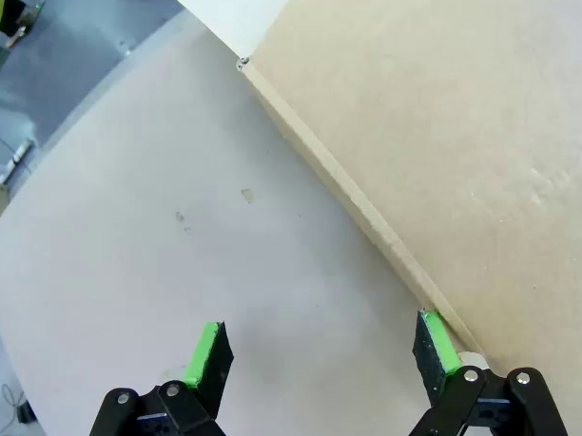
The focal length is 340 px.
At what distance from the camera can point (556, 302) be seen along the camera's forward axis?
0.329 feet

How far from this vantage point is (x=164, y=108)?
0.958 feet

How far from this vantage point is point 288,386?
0.778ft

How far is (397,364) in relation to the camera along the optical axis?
22.5 cm

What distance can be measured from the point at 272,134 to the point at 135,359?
0.741ft

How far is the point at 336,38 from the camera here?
0.129m

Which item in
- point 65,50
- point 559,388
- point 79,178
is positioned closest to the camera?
point 559,388

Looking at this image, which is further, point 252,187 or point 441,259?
point 252,187

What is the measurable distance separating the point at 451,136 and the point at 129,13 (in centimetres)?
191.1

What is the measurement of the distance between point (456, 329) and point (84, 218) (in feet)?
1.057

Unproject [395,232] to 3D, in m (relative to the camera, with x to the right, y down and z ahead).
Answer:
(0.042, 0.006, 0.134)

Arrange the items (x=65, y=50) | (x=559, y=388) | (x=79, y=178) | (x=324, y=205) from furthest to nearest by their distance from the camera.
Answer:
(x=65, y=50)
(x=79, y=178)
(x=324, y=205)
(x=559, y=388)

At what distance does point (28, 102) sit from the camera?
153.8cm

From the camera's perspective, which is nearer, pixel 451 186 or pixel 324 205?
pixel 451 186

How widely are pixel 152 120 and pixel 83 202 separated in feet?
0.354

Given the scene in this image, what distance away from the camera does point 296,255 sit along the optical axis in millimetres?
250

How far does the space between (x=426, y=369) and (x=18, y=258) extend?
0.419 meters

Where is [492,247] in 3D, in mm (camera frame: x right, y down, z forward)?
(73, 11, 111)

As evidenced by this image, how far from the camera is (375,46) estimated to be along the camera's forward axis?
12.0 cm

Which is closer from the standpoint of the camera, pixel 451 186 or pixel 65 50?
pixel 451 186

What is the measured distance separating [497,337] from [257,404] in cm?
19.1

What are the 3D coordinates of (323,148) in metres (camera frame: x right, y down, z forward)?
(0.014, -0.029, 0.144)

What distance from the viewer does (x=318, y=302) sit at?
24.2 centimetres
